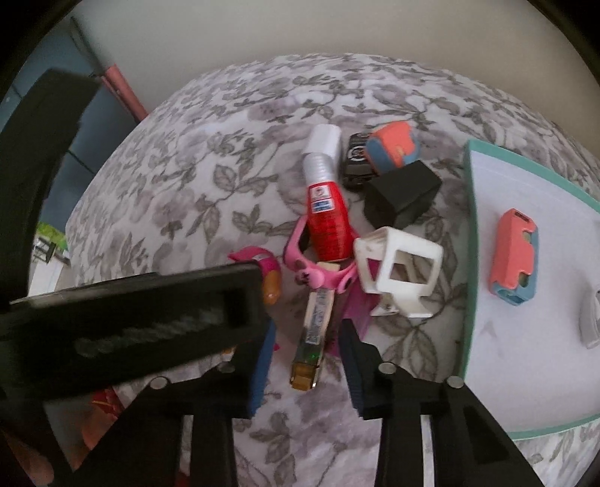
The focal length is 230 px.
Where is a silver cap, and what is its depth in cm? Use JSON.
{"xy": [322, 141], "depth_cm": 16.3}
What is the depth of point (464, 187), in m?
0.162
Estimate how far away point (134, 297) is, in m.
0.042
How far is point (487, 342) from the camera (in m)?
0.113
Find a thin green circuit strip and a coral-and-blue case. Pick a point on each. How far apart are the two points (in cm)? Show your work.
Thin green circuit strip: at (313, 330), depth ≈ 13.0 cm
Coral-and-blue case: at (392, 148), depth ≈ 14.6 cm
Offset in the image plane ≈ 13.7 cm
Depth offset = 14.6 - 13.0 = 1.6 cm
Straight-line distance = sqrt(offset in the image plane^2 + depth offset^2) = sqrt(13.7^2 + 1.6^2) = 13.8 cm
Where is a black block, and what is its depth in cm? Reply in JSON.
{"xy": [401, 195], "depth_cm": 12.9}
